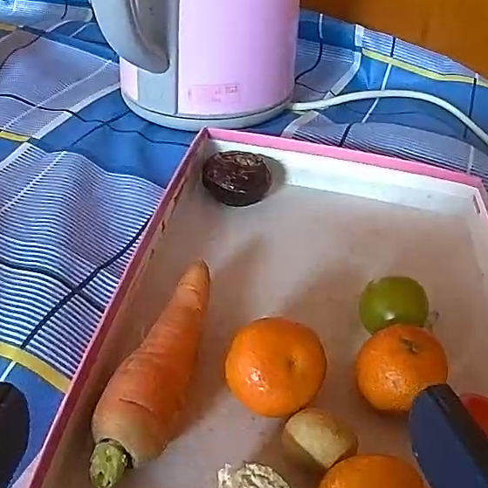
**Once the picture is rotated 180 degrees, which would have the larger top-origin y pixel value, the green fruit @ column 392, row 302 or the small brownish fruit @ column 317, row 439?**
the green fruit

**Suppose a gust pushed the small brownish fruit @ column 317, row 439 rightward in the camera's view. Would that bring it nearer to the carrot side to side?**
no

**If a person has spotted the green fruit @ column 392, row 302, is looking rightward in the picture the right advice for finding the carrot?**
no

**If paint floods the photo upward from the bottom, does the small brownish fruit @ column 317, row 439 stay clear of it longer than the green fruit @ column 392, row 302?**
no

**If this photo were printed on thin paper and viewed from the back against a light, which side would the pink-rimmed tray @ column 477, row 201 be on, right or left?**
left

